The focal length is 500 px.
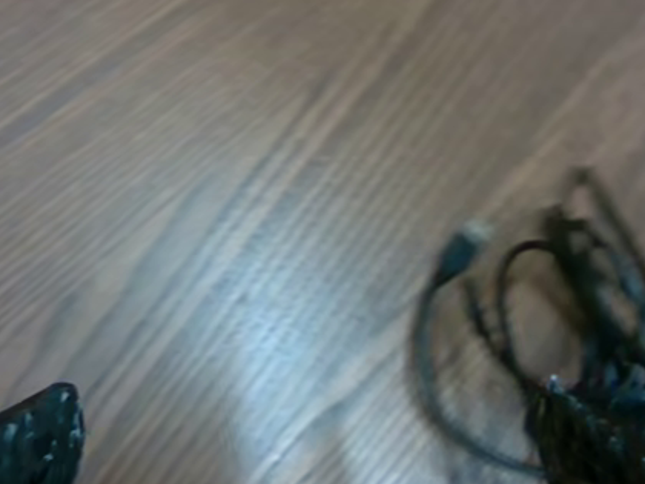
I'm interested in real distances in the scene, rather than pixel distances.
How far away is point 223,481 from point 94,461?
0.185ft

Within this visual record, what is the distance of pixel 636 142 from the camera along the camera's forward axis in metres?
0.33

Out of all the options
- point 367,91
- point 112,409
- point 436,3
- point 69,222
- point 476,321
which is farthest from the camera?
point 436,3

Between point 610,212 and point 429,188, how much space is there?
0.385 ft

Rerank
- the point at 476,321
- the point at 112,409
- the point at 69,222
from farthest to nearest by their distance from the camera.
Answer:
the point at 476,321 → the point at 69,222 → the point at 112,409

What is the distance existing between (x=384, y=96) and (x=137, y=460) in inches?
9.27

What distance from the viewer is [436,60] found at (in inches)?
12.56

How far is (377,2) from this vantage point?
326mm

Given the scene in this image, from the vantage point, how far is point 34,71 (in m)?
0.27

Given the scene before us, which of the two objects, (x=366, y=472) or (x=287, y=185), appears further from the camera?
(x=287, y=185)

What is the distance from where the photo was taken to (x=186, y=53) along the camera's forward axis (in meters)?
0.29

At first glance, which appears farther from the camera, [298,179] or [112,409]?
[298,179]

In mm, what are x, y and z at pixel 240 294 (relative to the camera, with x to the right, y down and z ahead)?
(-41, 26, 249)

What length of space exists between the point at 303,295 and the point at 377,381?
0.184 ft

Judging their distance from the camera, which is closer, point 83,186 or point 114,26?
point 83,186

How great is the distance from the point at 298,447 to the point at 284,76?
20.4cm

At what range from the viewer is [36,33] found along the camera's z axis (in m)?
0.27

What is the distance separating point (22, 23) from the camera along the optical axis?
27.4 centimetres

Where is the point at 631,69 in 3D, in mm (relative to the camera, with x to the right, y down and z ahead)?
(217, -121, 348)

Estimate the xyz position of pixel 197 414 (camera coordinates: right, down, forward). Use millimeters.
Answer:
(-57, 79, 228)

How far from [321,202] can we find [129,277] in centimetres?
10.6

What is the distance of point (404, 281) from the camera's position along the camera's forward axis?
26.7 centimetres

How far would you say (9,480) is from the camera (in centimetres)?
7.3
